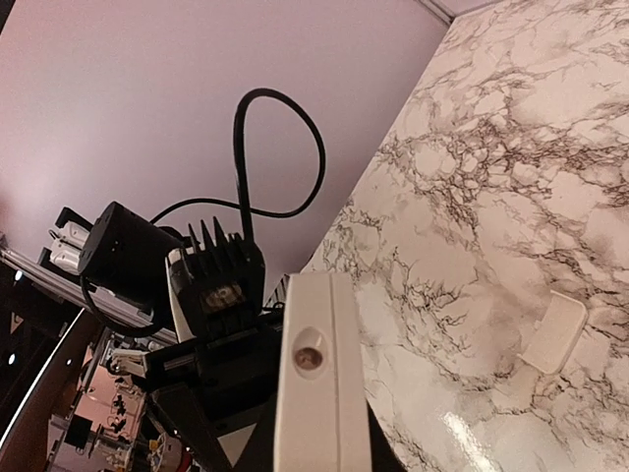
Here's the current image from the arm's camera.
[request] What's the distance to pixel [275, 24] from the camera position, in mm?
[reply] I'd say 607mm.
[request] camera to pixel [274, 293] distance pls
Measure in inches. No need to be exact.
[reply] About 31in.
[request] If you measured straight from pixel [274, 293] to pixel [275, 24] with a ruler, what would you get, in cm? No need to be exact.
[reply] About 60cm, straight-line.
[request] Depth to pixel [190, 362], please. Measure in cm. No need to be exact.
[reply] Roughly 16cm.
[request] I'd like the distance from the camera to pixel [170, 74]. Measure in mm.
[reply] Its depth is about 600mm.
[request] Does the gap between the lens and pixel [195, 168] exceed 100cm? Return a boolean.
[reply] False
